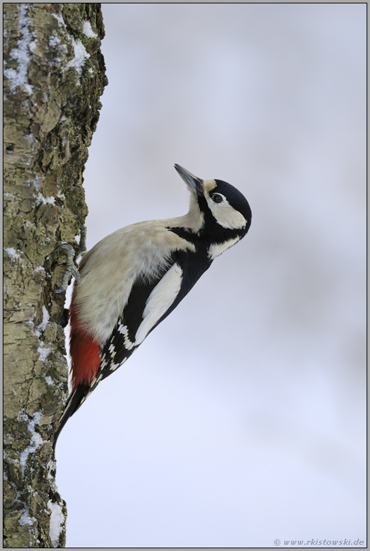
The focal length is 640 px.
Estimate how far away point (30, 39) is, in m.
0.324
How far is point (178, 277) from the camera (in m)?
0.427
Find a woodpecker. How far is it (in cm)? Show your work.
Pixel: (143, 281)
Opposite edges: (54, 444), (227, 183)
Size in the image = sqrt((227 - 54)^2 + (444 - 183)^2) = 313 px
True size ≈ 20.5 cm
Distance from the camera = focal length * true size / size in the image = 640 * 20.5 / 313 = 41.9 cm
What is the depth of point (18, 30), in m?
0.322
